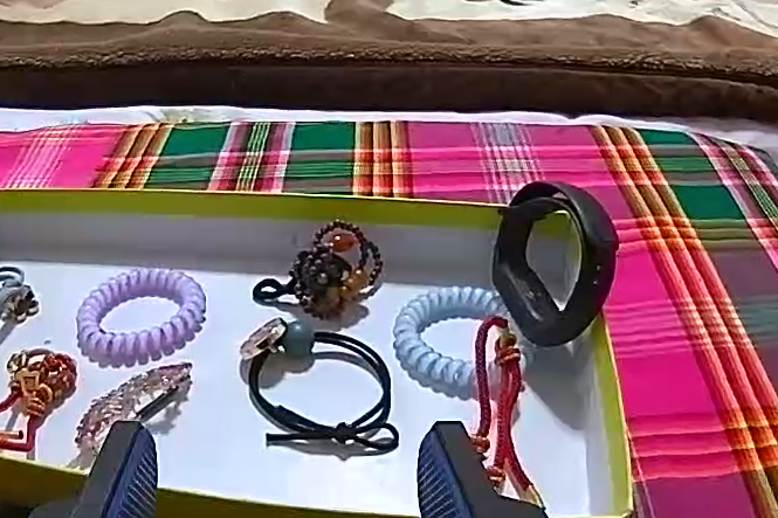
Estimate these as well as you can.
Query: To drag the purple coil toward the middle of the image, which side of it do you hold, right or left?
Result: right
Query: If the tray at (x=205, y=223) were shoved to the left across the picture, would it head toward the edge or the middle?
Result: the edge
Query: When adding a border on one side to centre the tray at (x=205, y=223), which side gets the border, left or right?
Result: left
